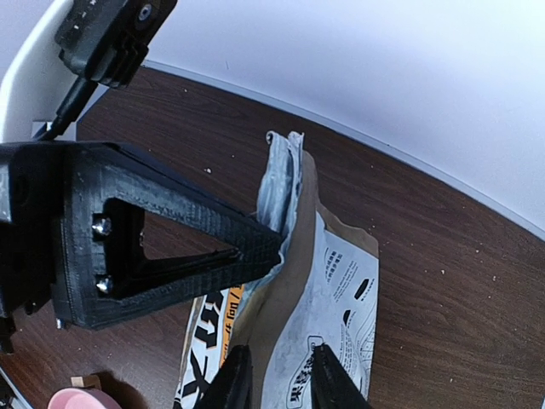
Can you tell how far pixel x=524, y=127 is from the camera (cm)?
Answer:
32.1
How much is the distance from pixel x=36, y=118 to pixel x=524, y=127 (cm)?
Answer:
53.8
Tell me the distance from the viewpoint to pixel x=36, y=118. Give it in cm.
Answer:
8.1
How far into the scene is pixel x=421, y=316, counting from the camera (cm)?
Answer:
36.8
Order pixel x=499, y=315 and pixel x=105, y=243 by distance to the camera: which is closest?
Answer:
pixel x=105, y=243
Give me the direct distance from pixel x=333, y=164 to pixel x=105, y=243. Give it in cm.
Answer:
43.3
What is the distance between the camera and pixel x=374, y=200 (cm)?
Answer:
45.0
